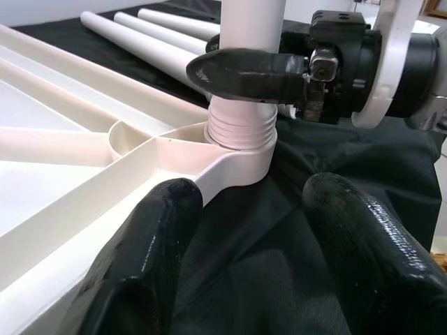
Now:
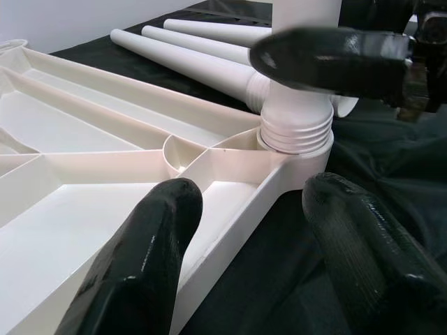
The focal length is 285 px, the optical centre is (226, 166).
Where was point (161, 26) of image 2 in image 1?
[136, 15]
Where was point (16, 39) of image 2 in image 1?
out of view
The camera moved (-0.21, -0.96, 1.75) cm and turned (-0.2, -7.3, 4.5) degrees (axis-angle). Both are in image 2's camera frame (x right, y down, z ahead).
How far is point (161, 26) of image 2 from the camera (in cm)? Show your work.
In image 1: (136, 15)
Lens distortion: small
Corrected for the turn = (136, 15) rotated by (0.2, 7.3, -4.5) degrees = (163, 25)
Disparity in x = 163 - 161 = 2 px, too small to triangulate
Depth: about 48.8 cm
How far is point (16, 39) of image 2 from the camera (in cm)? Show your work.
In image 1: out of view, so can't triangulate
Depth: about 39.8 cm
